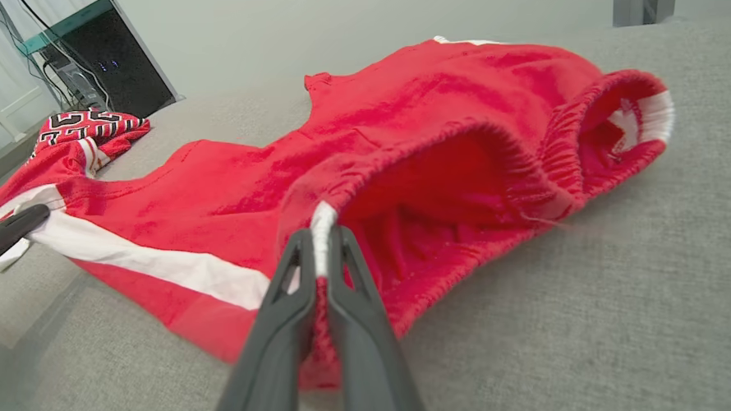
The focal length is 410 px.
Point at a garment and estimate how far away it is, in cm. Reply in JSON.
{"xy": [459, 144], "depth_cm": 13.4}
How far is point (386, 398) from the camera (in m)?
0.057
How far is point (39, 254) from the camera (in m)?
0.365
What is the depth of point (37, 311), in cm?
29.3
